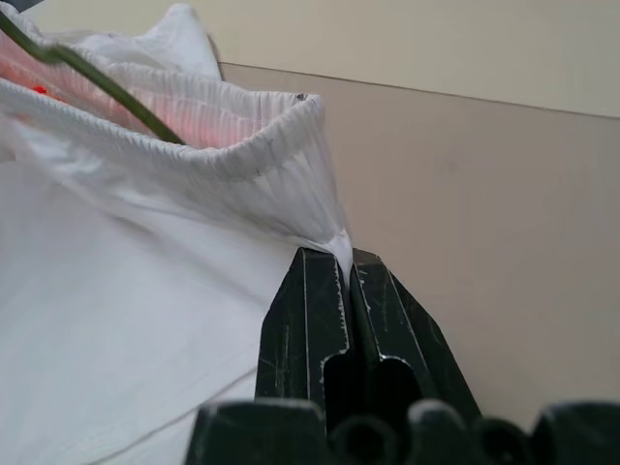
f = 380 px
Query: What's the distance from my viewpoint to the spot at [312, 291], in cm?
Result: 6.7 cm
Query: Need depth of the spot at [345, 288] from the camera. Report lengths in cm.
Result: 7.1 cm
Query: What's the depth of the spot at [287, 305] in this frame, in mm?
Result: 66 mm
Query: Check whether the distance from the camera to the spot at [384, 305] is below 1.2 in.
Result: No
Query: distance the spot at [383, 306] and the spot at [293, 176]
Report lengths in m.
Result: 0.030 m
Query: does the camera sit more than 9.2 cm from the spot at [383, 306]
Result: No
